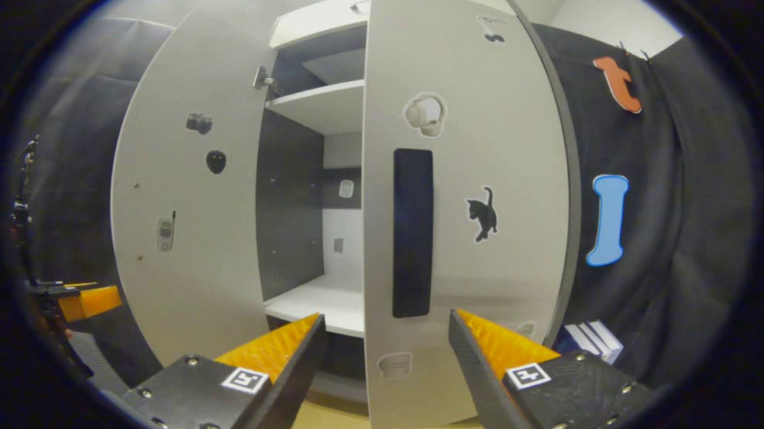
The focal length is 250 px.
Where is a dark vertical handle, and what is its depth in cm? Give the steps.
Position in the image: (412, 232)
Endpoints: (393, 233), (433, 233)
Apparent size = 433 - 393 = 40 px
Actual size ~ 3.6 cm
Distance = focal length * actual size / apparent size = 250 * 3.6 / 40 = 22.5 cm
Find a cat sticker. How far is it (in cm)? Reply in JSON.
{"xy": [482, 214], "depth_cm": 22.8}
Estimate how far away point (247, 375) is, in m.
0.06
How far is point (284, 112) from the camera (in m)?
0.45
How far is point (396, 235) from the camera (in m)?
0.22
